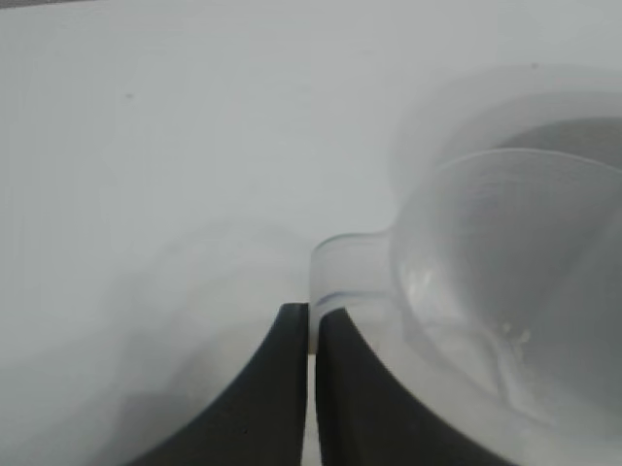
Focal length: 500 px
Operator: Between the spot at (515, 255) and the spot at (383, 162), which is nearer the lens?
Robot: the spot at (515, 255)
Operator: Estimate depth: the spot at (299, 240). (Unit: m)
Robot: 0.218 m
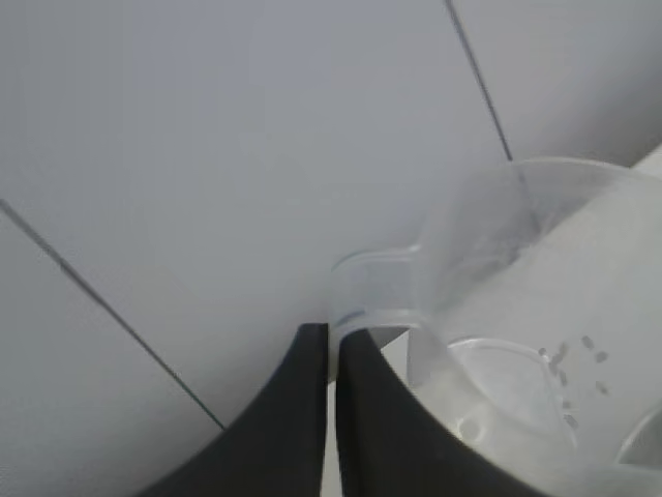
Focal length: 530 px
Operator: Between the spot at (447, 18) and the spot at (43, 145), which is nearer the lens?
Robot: the spot at (43, 145)
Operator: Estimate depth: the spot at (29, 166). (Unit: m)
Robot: 0.379 m
